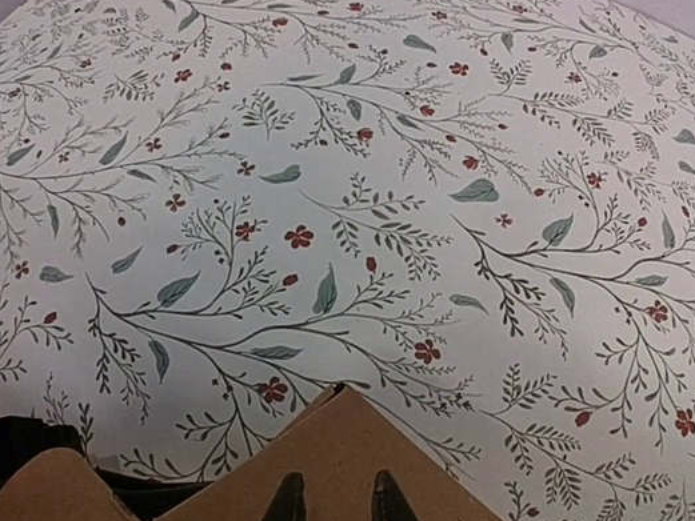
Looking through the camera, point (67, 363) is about 0.249 metres away.
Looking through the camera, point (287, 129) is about 0.323 metres away.
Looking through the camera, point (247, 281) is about 0.272 metres away.
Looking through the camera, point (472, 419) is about 0.233 metres away.
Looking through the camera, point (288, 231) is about 0.286 metres away.
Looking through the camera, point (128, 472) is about 0.221 metres away.
